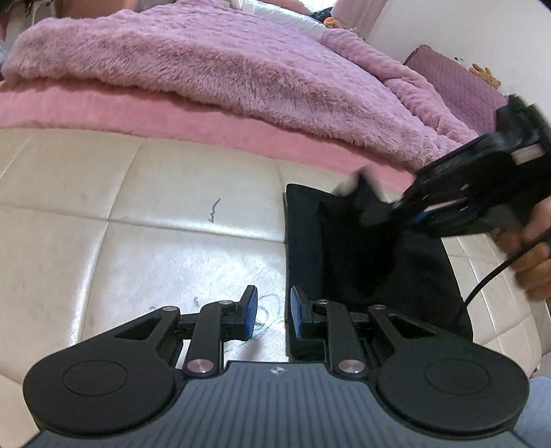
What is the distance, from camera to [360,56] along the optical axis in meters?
1.244

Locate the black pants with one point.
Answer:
[365,262]

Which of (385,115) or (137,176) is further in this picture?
(385,115)

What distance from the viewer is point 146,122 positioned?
0.330 metres

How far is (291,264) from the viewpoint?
253 mm

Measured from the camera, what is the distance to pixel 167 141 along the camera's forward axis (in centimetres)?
32.9

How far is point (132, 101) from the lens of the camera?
1.053ft

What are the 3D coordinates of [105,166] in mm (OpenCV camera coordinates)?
(-210, -79, 260)

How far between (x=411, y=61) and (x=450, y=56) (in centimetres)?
42.2

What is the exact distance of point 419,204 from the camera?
0.678 ft

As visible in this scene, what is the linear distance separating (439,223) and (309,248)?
0.141m

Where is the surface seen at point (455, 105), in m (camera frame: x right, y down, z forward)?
(1.340, -0.937, 1.401)

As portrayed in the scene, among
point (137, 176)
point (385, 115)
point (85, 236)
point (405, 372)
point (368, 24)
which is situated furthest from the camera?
point (368, 24)

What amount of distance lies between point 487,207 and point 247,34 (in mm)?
896

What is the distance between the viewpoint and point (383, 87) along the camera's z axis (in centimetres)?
107.5

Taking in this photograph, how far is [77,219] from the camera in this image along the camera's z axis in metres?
0.206

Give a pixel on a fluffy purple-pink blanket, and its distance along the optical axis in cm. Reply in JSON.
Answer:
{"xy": [214, 65], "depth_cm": 33.6}

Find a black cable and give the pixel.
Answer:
[489,279]

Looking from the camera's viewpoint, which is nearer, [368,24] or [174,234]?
[174,234]

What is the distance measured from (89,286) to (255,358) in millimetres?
155
